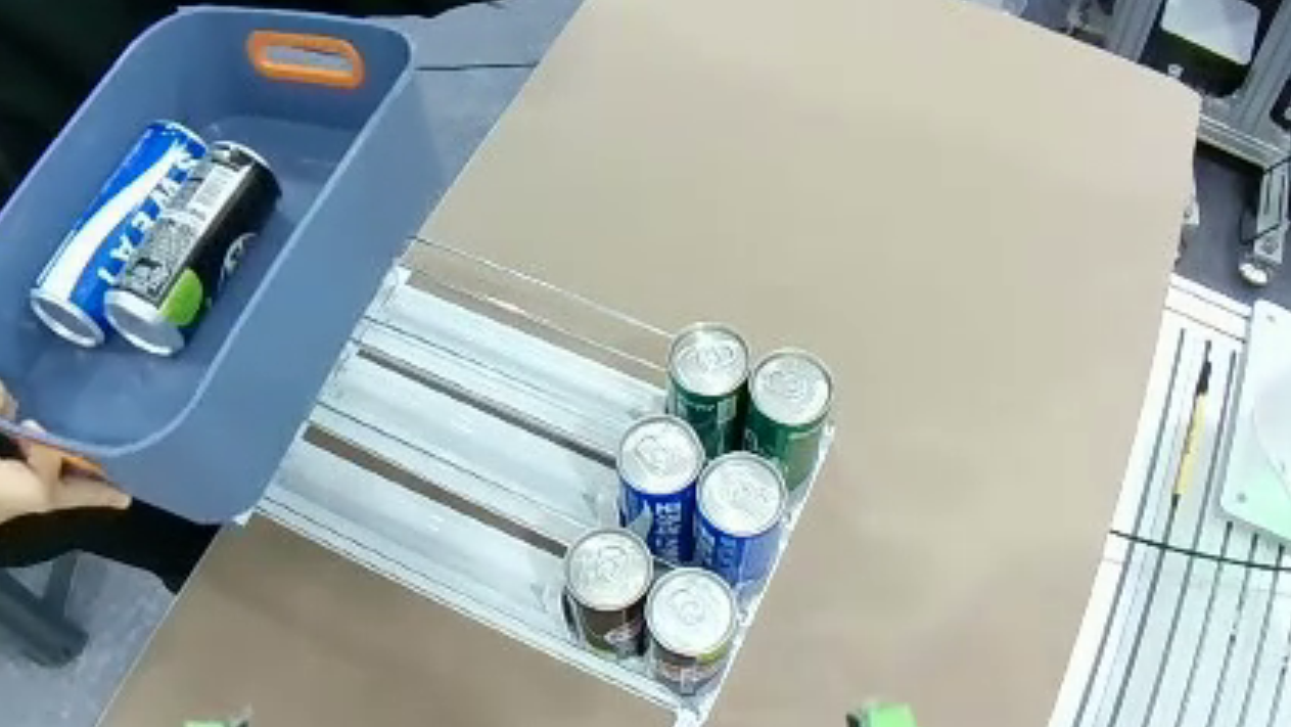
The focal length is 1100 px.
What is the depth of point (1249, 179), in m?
1.941
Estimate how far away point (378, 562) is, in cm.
76.1
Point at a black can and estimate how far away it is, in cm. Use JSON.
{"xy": [219, 213], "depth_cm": 57.8}
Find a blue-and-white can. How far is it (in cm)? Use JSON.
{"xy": [68, 292], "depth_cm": 55.6}
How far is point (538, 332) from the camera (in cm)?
85.1
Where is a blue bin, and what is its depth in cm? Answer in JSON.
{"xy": [191, 430], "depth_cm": 48.6}
